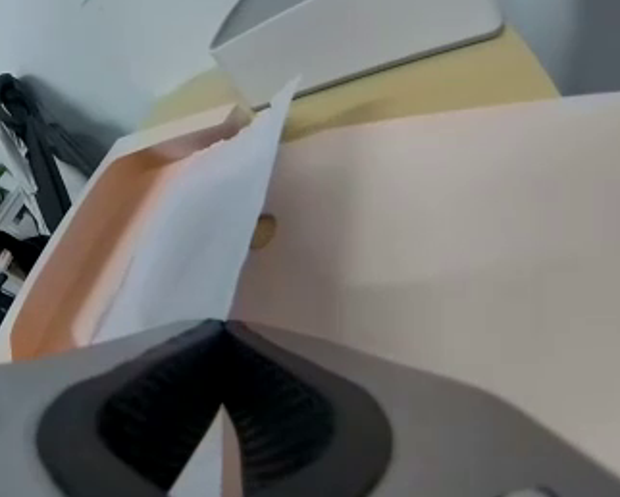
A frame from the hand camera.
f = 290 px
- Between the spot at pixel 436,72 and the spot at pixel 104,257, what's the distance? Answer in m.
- 0.383 meters.
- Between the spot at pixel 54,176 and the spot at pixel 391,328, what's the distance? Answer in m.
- 0.774 meters.
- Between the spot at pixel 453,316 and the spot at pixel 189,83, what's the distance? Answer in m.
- 0.570 meters.
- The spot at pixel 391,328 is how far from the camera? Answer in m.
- 0.149 meters.
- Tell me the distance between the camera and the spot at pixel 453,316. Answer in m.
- 0.138 meters.
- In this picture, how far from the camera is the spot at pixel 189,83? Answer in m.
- 0.475 meters.
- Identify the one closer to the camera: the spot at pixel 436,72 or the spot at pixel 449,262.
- The spot at pixel 449,262.
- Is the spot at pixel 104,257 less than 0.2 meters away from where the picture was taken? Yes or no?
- No.
